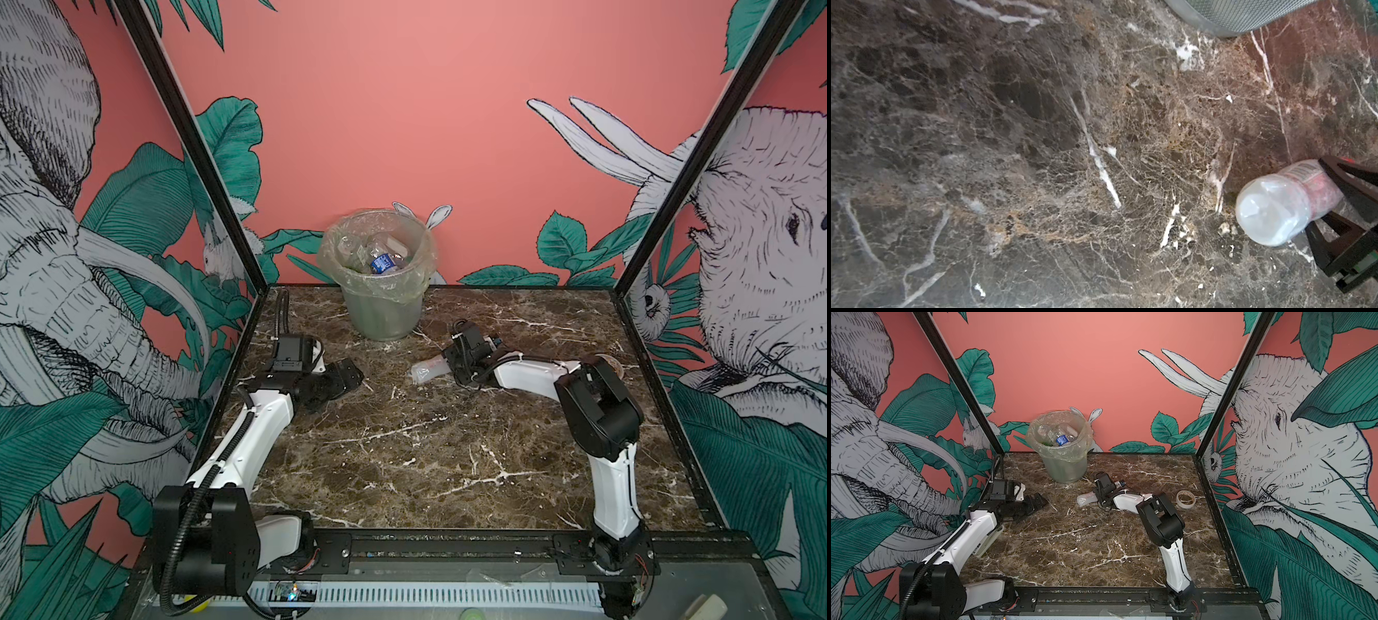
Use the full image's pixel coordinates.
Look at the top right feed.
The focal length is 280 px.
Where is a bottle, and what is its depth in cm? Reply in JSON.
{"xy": [1275, 206], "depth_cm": 22.5}
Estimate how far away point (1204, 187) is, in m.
0.269
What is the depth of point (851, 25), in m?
0.141
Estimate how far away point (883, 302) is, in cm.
15.2
